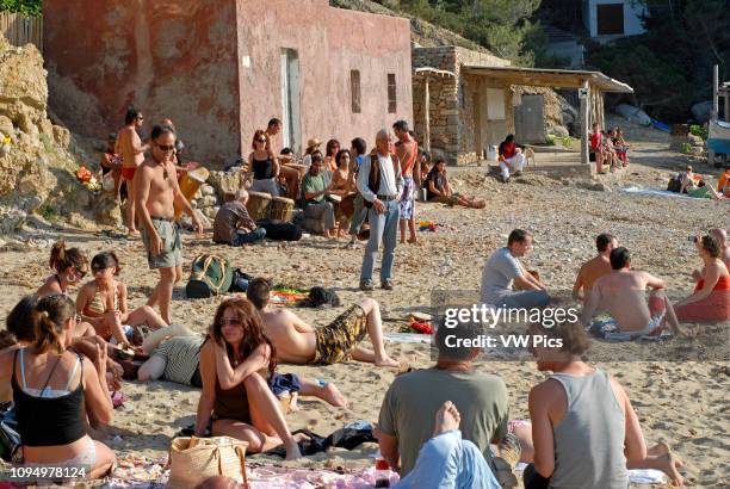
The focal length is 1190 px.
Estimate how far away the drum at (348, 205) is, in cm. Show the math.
Edge pixels: (350, 193), (348, 218)
Actual size ≈ 32.5 cm
Size in pixels = √((350 − 348)² + (218 − 193)²) = 25 px
Depth = focal length × actual size ÷ size in pixels = 1190 × 32.5 ÷ 25 = 1547.0 cm
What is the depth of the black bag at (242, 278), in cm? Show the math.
Edge pixels: (242, 269), (231, 291)
Actual size ≈ 23.1 cm
Size in pixels = √((242 − 231)² + (291 − 269)²) = 25 px
Depth = focal length × actual size ÷ size in pixels = 1190 × 23.1 ÷ 25 = 1099.6 cm
